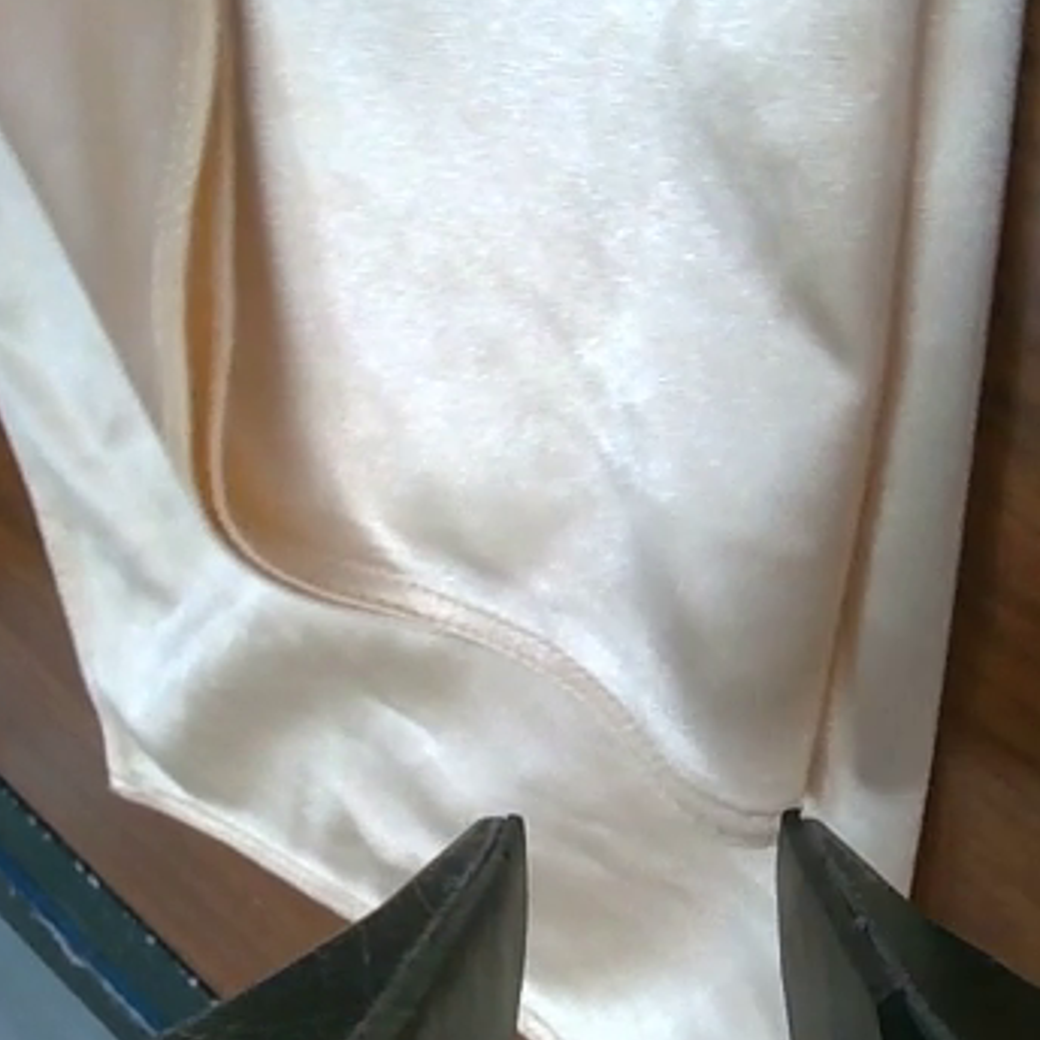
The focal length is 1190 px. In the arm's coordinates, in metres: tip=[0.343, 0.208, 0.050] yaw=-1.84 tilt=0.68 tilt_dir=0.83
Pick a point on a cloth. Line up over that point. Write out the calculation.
Cloth: at (476, 331)
Going straight down, the gripper lands at: (734, 760)
Error right in the picture ≈ -0.055 m
Error up in the picture ≈ 0.046 m
Picture right, in the arm's axes = (cos(yaw), sin(yaw)) = (cos(-1.84), sin(-1.84)) = (-0.266, -0.964)
Picture up, in the arm's axes = (-sin(yaw), cos(yaw)) = (0.964, -0.266)
Move = error right · picture right + error up · picture up = -0.055 · (-0.266, -0.964) + 0.046 · (0.964, -0.266) = (0.059, 0.041) m
Goal = tip + move = (0.343, 0.208) + (0.059, 0.041) = (0.402, 0.249) m
Length of the move = √(0.059² + 0.041²) = 0.072 m
Lined up before moving (within 0.02 m)? 0.072 ≥ 0.02, so no
